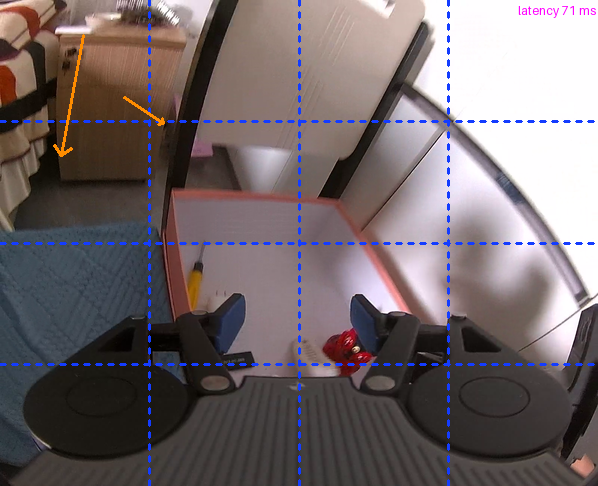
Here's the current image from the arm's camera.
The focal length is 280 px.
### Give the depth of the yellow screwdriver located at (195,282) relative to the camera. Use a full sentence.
From the look of it, the yellow screwdriver located at (195,282) is 400 millimeters from the camera.

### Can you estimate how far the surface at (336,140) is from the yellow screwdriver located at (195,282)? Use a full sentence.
The distance from the yellow screwdriver located at (195,282) to the surface at (336,140) is 324 millimeters.

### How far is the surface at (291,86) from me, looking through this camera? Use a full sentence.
From the viewpoint of this photo, the surface at (291,86) is 341 millimeters away.

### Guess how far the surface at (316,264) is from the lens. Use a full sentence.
The camera sees the surface at (316,264) at a depth of 553 millimeters.

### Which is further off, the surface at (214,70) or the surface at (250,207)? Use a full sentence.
In terms of distance to the camera, between the surface at (214,70) and the surface at (250,207) the larger belongs to the surface at (250,207).

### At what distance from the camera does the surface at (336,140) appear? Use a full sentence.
Looking through the camera, the surface at (336,140) is about 457 millimeters away.

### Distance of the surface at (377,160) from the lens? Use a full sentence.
Relative to the camera, the surface at (377,160) sits at a depth of 506 millimeters.

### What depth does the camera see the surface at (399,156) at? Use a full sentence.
The camera sees the surface at (399,156) at a depth of 466 millimeters.

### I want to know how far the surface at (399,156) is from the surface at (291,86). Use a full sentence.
The surface at (399,156) and the surface at (291,86) are 235 millimeters apart.

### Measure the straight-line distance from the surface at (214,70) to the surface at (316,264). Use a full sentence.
The surface at (316,264) lies at a distance from the surface at (214,70) of about 396 millimeters.

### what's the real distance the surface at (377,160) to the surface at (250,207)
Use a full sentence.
The Euclidean distance from the surface at (377,160) to the surface at (250,207) measures 256 millimeters.

